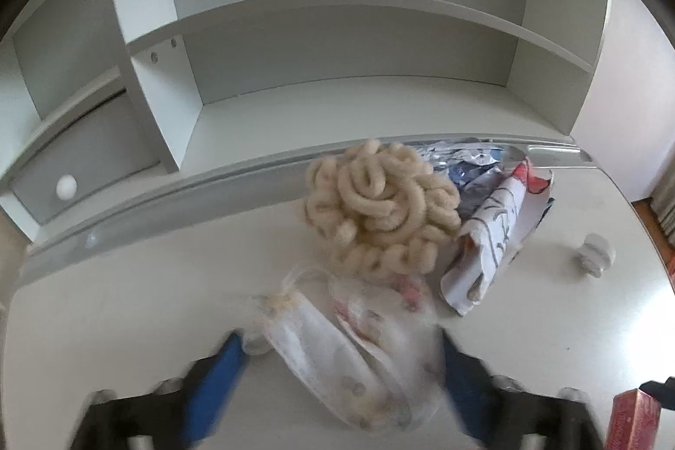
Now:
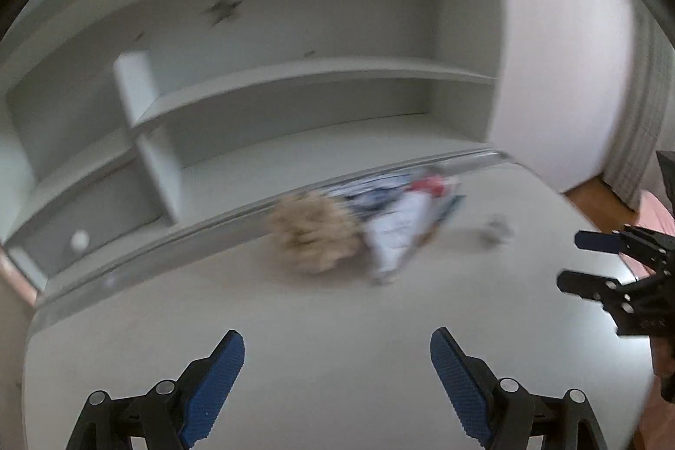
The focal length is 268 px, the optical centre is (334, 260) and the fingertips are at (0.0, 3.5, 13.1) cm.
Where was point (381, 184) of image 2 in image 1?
[467, 158]
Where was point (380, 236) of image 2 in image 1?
[482, 240]
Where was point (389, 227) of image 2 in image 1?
[492, 229]
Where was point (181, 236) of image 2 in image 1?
[181, 189]
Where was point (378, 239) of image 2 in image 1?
[479, 243]
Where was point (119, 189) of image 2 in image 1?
[111, 124]
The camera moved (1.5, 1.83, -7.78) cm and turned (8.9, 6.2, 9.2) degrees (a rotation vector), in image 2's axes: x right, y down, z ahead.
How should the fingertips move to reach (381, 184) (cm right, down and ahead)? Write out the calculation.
Same point in image 1: (467, 158)
Lens distortion: too large to triangulate
Estimated depth ≈ 23.8 cm
Right of the camera ≈ 4.4 cm
Down from the camera ≈ -7.0 cm
Offset = (right, down, depth) - fingertips = (4.4, -7.0, 23.8) - (0.0, 3.5, 13.1) = (4.4, -10.5, 10.7) cm
Is that point where the fingertips would close? no
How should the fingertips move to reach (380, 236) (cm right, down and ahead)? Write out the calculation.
Same point in image 1: (482, 240)
Lens distortion: too large to triangulate
Estimated depth ≈ 18.0 cm
Right of the camera = (x - centre x) · depth / focal length = (380 - 334) · 18.0 / 268 = 3.1 cm
Down from the camera = (y - centre y) · depth / focal length = (236 - 260) · 18.0 / 268 = -1.6 cm
Offset = (right, down, depth) - fingertips = (3.1, -1.6, 18.0) - (0.0, 3.5, 13.1) = (3.1, -5.1, 4.9) cm
Is that point where the fingertips would close? no
